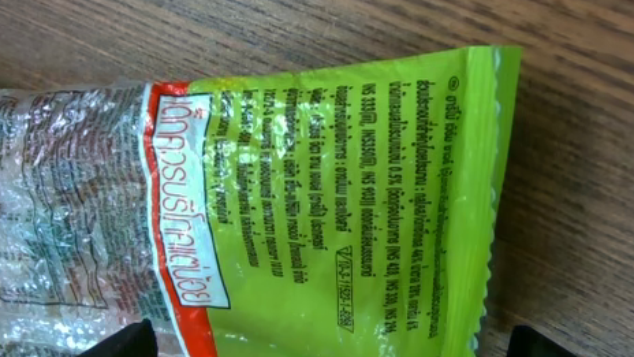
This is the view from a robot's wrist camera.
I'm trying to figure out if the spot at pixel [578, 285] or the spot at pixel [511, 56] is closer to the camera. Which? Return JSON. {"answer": "spot at pixel [511, 56]"}
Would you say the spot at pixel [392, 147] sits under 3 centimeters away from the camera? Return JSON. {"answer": false}
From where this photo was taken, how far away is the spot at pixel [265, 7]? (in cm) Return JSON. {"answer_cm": 10.3}
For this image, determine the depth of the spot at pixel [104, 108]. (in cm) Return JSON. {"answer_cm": 9.8}
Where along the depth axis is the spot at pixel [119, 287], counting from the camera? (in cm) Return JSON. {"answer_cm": 10.9}
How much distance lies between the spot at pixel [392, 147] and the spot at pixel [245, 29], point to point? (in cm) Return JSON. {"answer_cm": 5.1}
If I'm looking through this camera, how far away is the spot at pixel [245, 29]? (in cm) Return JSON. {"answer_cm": 10.6}
